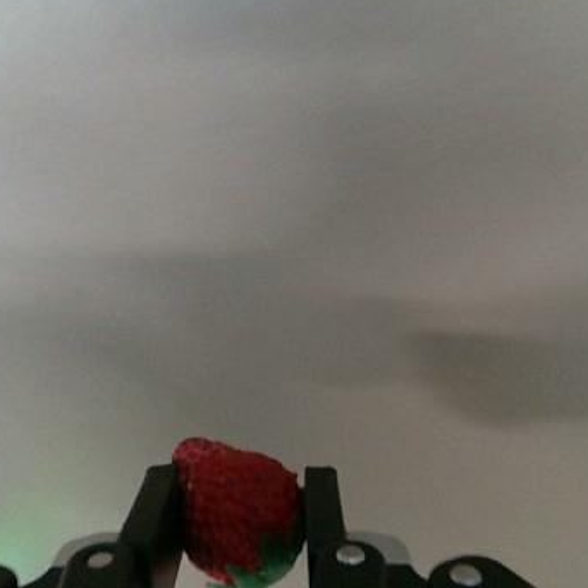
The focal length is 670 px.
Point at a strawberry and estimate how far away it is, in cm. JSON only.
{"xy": [241, 499], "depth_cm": 14.0}
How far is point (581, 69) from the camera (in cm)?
15.0
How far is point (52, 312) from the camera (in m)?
0.276
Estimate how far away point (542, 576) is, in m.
0.227
